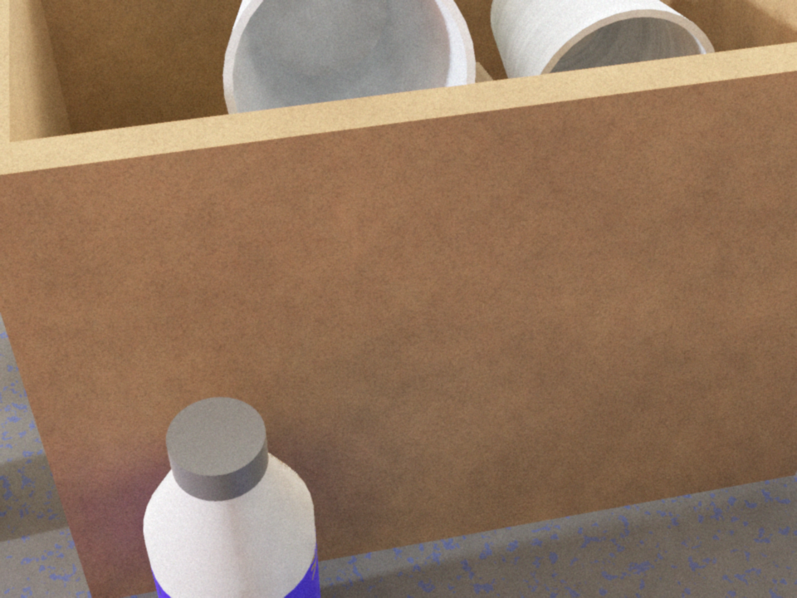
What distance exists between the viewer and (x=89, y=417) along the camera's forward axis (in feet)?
1.403

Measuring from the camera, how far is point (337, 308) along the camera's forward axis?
1.364 feet

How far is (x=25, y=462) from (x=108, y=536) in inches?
3.77

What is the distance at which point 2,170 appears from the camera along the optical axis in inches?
13.82

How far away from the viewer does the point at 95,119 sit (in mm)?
568

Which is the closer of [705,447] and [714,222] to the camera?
[714,222]

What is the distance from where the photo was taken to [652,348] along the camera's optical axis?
1.530ft

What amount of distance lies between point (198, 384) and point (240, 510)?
2.21 inches

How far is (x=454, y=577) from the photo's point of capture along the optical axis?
51.4 cm

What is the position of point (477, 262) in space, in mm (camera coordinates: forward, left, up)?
(414, -26, 12)

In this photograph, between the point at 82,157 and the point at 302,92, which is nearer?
the point at 82,157

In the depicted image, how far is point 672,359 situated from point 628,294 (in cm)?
4.6

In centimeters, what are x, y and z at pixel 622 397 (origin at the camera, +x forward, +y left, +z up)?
(48.4, -8.5, -3.7)

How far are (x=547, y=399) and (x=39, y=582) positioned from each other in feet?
0.715

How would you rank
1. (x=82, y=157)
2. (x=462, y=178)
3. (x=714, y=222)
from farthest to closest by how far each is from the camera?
(x=714, y=222), (x=462, y=178), (x=82, y=157)

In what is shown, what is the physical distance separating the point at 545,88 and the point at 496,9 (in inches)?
5.35

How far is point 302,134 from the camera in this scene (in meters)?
0.363

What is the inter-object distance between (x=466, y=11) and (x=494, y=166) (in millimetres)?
203

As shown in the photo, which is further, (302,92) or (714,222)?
(302,92)

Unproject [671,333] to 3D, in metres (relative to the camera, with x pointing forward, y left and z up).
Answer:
(0.462, -0.099, -0.013)

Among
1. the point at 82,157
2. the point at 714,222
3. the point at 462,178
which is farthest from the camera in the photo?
the point at 714,222

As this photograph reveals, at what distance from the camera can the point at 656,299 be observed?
1.466 ft

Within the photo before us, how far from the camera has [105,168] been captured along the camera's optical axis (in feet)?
1.167
